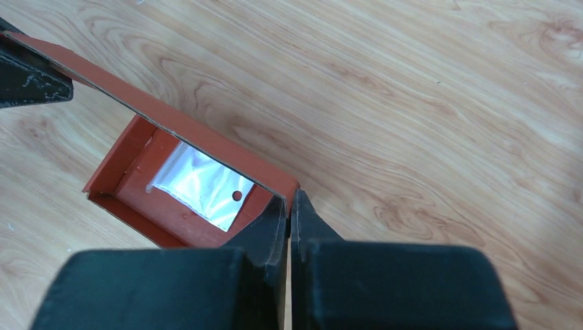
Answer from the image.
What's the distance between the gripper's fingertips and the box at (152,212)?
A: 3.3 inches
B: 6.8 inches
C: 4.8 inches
C
